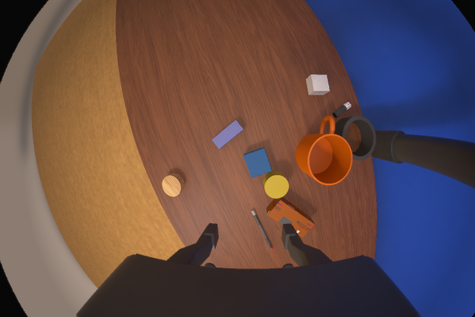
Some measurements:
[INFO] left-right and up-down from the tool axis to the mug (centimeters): 16.2 right; 3.9 up
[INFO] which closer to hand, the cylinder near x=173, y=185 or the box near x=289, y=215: box
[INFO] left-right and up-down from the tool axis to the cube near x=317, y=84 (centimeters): 13.0 right; 18.2 up
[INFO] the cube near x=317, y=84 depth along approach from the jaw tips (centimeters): 19.4
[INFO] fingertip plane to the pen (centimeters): 23.0
